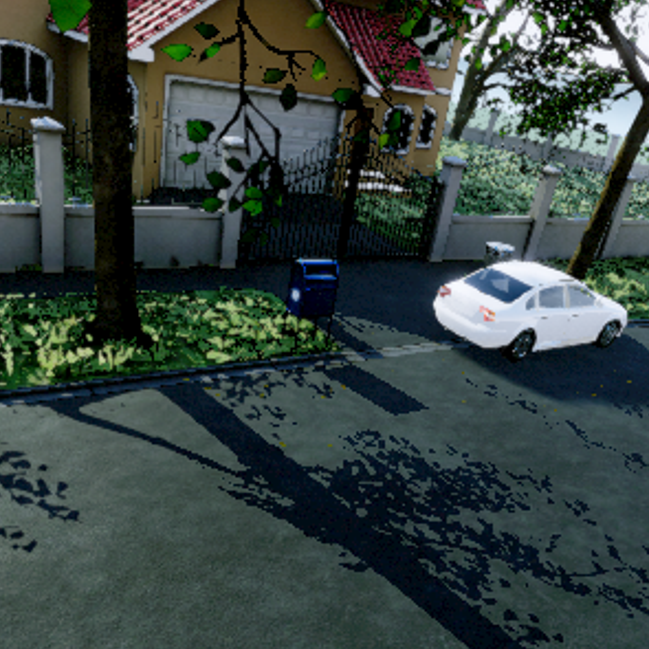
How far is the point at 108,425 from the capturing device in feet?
28.3

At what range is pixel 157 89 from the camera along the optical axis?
1724 centimetres

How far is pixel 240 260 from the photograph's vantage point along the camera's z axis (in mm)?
15358

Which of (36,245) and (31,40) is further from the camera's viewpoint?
(31,40)

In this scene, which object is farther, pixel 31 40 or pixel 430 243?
pixel 31 40

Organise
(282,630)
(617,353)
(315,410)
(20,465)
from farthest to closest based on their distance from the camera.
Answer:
1. (617,353)
2. (315,410)
3. (20,465)
4. (282,630)

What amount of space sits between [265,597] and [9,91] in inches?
755

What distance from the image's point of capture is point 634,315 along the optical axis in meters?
17.2

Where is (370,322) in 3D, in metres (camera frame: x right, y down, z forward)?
(0.90, 0.05, 13.40)

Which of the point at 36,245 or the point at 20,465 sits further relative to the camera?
the point at 36,245

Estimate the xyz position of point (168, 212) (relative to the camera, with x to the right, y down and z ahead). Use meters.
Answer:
(-2.89, -1.99, 13.76)

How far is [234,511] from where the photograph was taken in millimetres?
7369

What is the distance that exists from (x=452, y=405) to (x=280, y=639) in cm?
560

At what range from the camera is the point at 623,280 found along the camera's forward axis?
1941 centimetres

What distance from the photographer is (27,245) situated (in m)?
12.6

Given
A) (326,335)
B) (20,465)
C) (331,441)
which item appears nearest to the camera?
(20,465)

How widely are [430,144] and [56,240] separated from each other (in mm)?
20600

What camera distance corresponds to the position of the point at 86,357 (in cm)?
1018

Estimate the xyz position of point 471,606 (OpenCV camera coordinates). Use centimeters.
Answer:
(145, 277, 652)

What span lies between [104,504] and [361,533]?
2692 mm

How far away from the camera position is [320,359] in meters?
11.6

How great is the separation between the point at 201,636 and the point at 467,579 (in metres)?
2.77

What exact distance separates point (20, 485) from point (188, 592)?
91.7 inches
